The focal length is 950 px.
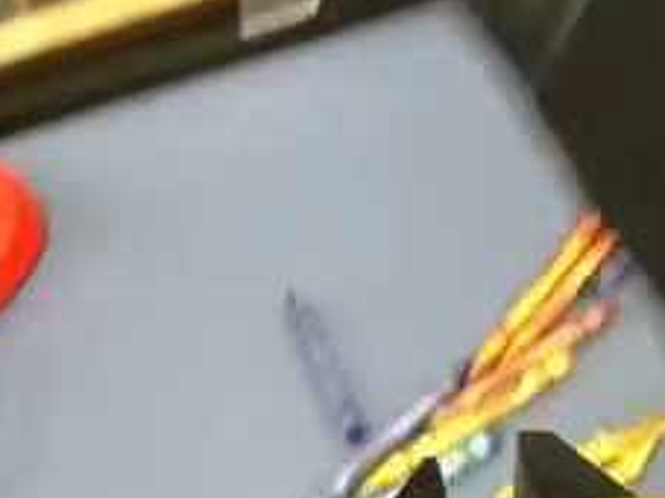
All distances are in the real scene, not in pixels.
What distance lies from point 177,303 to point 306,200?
0.277 feet

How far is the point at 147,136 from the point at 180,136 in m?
0.023

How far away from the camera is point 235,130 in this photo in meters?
0.552

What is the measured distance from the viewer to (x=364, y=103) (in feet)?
1.751

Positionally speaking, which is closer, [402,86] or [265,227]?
[265,227]

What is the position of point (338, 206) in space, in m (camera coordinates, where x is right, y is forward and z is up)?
(0.003, 0.475, 0.020)

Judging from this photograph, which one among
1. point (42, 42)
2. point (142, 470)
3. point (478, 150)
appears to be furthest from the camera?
point (42, 42)

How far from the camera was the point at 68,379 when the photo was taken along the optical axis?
441 millimetres

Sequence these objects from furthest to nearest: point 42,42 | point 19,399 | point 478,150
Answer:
point 42,42 → point 478,150 → point 19,399

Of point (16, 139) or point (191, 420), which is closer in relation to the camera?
point (191, 420)

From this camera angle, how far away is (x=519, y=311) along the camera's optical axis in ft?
1.255

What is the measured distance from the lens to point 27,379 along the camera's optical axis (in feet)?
1.478

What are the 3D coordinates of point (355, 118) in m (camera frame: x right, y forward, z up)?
(0.013, 0.526, 0.070)

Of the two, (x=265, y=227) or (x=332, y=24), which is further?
(x=332, y=24)

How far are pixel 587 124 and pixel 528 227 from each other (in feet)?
1.148

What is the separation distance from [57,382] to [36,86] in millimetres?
280

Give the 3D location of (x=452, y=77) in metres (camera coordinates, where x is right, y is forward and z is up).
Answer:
(0.066, 0.527, 0.093)

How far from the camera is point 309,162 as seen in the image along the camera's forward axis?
51.0 cm

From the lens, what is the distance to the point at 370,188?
478 millimetres

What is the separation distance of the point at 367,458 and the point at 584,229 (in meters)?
0.137

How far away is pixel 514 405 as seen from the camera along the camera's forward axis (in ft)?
1.156

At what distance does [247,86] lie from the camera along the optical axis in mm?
584

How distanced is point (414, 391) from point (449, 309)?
0.044 meters
